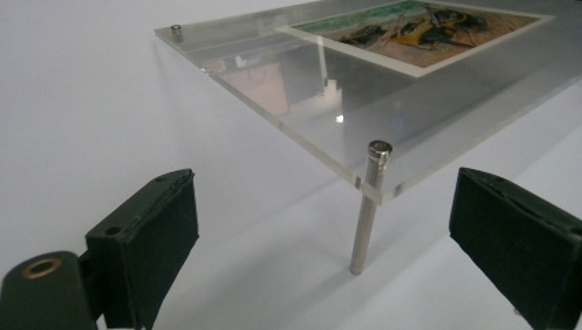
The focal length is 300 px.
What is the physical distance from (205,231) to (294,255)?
0.147 feet

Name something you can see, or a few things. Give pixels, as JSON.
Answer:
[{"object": "clear plate", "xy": [330, 103]}]

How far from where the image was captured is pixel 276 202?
160 millimetres

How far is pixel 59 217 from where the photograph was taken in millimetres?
142

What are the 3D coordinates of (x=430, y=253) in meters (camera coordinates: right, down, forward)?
(0.070, 0.044, 0.149)

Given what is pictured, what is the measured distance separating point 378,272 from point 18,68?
0.270m

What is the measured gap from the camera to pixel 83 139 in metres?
0.173

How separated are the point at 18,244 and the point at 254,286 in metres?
0.107

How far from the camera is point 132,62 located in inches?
8.92

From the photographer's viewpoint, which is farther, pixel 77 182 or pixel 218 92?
pixel 218 92

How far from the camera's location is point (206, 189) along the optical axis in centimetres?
16.1

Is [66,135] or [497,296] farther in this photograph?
[66,135]

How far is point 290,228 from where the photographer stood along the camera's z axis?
5.93 inches

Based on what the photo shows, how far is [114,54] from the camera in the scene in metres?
0.232

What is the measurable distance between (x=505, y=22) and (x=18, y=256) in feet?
1.093

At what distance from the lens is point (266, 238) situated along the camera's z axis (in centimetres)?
14.6

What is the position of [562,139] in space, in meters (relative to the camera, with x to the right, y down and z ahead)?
(0.202, -0.019, 0.220)

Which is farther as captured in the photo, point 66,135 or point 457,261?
point 66,135
